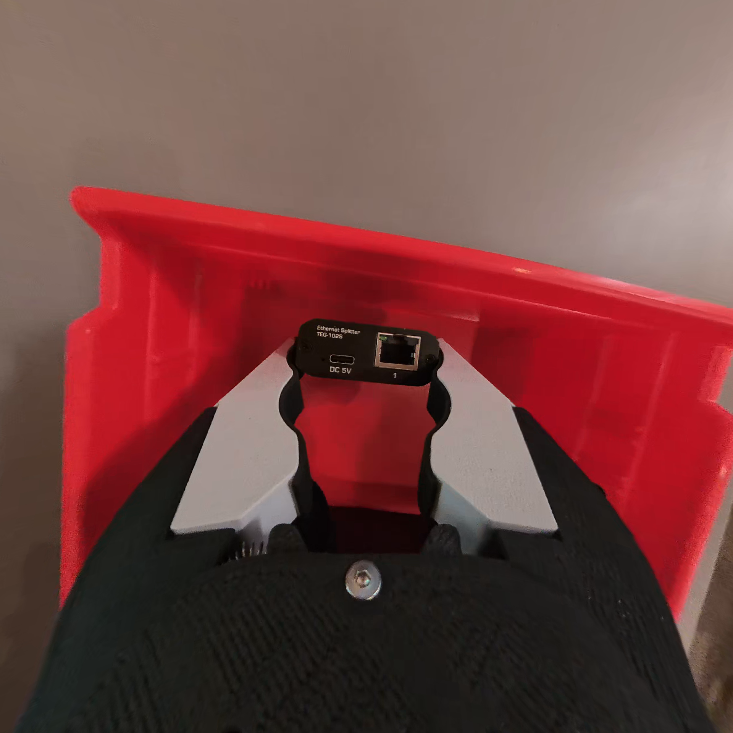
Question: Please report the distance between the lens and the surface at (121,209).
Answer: Around 79 millimetres.

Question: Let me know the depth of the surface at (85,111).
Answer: Roughly 162 millimetres from the viewpoint.

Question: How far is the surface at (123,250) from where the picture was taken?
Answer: 90 millimetres, roughly.

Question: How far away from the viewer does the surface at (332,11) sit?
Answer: Roughly 164 millimetres.

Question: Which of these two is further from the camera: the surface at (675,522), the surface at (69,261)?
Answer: The surface at (69,261) is more distant.

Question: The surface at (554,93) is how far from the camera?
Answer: Maybe 179 millimetres.

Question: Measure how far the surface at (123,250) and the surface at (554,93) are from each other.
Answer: The distance is about 237 millimetres.

